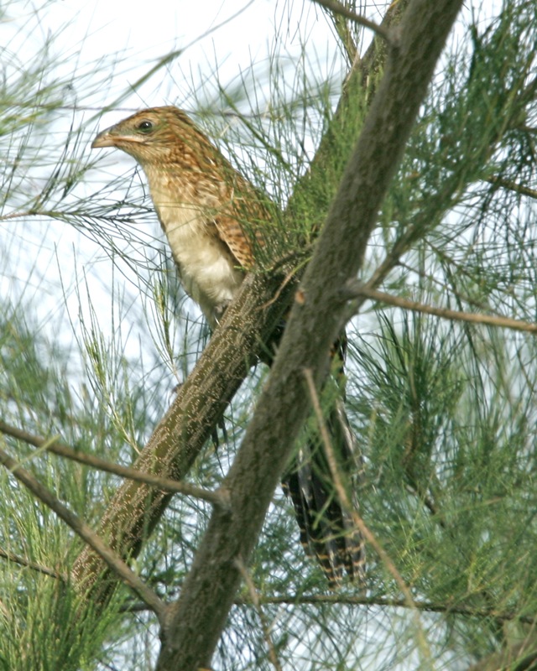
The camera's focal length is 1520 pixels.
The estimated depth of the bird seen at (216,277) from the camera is 38.8 in.
